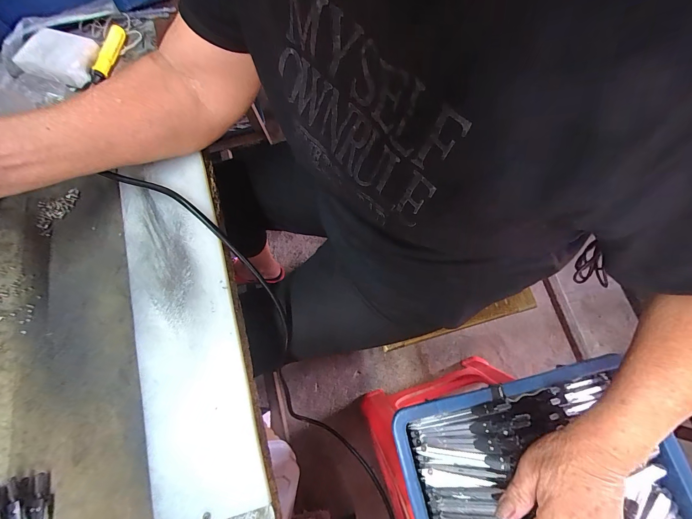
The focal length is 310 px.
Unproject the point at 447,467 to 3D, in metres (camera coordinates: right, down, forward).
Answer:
(0.111, 0.227, 0.338)

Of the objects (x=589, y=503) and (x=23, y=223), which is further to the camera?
(x=23, y=223)

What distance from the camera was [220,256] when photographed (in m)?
0.308

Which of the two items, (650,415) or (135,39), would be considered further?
(135,39)

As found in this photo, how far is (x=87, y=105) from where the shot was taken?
0.260 m

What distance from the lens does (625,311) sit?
864 mm

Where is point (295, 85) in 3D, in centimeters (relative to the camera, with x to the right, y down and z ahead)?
(-4.2, -14.5, 25.7)

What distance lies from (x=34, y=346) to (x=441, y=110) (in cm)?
41.3

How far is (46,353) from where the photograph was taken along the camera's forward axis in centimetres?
29.6

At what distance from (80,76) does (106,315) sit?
0.928 ft

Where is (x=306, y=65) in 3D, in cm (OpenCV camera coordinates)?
(-3.1, -15.0, 24.0)

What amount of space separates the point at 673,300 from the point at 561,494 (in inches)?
6.92

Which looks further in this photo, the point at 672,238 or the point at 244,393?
the point at 244,393

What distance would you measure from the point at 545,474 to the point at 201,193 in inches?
16.29

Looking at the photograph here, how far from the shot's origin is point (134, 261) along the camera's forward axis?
0.307m

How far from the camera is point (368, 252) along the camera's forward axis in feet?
1.130

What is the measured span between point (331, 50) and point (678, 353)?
33.3 cm

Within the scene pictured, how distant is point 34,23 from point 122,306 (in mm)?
355

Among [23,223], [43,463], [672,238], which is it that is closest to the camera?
[672,238]

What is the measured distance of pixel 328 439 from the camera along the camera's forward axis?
82.8 cm

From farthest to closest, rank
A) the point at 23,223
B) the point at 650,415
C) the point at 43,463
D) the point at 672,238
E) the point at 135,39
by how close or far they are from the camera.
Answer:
the point at 135,39 → the point at 23,223 → the point at 43,463 → the point at 650,415 → the point at 672,238

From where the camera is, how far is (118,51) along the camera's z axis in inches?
14.94

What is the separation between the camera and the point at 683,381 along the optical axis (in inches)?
8.88
